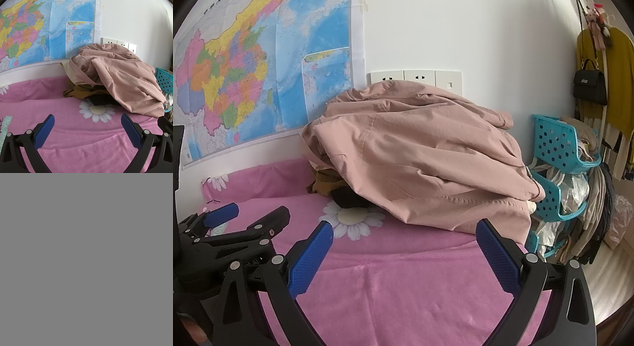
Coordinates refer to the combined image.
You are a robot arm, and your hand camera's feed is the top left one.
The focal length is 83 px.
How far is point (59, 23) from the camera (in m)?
0.249
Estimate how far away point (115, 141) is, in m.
0.202
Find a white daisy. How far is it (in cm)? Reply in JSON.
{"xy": [97, 110], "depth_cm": 30.6}
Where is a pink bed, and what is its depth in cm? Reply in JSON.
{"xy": [73, 139], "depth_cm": 20.3}
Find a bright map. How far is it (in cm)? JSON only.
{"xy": [33, 33], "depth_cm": 24.0}
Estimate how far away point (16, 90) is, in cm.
33.5
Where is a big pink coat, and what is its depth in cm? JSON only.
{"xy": [120, 77], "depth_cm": 26.3}
